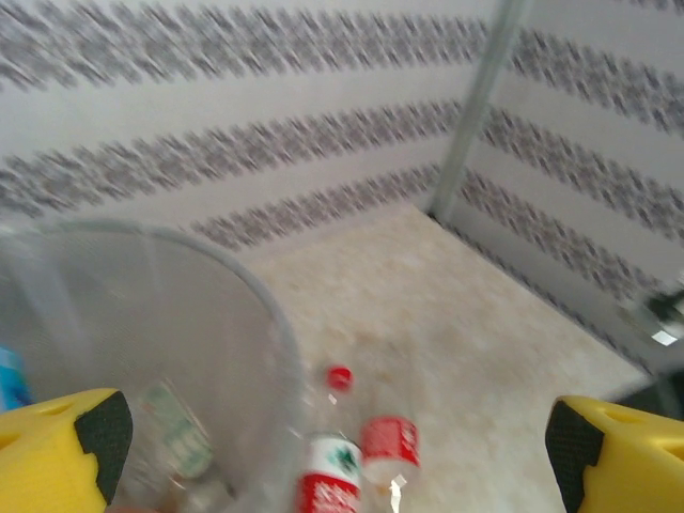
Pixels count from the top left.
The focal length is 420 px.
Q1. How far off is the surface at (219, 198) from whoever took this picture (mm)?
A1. 585 millimeters

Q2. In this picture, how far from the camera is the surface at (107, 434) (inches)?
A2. 3.4 inches

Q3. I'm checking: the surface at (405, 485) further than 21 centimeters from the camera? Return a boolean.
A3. true

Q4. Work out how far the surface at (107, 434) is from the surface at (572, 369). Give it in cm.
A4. 69.0 centimeters

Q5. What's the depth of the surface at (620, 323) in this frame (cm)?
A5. 72.1 centimeters

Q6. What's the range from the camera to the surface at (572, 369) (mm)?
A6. 629 millimeters

